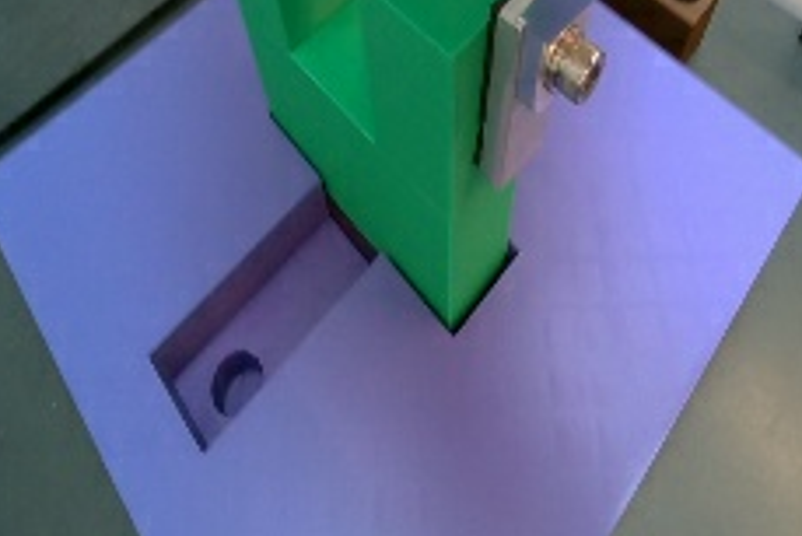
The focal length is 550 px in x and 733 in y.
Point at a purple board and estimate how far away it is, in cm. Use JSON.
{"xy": [397, 481], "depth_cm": 16.2}
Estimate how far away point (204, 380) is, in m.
0.196
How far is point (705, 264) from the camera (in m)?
0.188
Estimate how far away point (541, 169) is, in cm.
20.6
